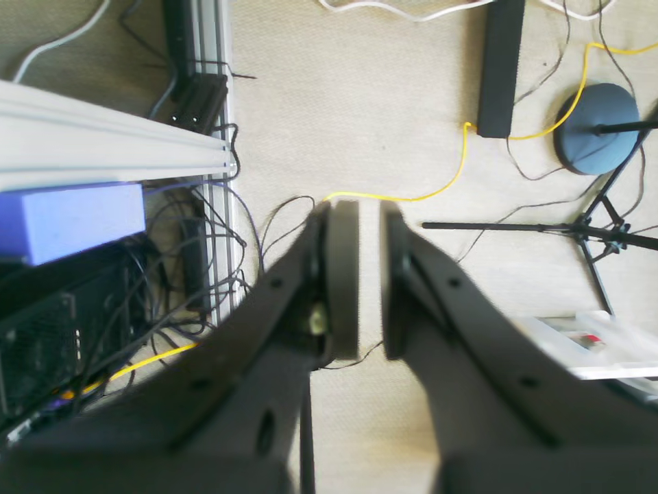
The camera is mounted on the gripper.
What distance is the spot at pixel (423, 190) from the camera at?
881 mm
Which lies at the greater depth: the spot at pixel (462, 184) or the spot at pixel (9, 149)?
the spot at pixel (462, 184)
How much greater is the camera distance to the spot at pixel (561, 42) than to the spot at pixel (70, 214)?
577 mm
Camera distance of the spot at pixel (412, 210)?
889 mm
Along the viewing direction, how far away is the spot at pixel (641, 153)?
898 mm
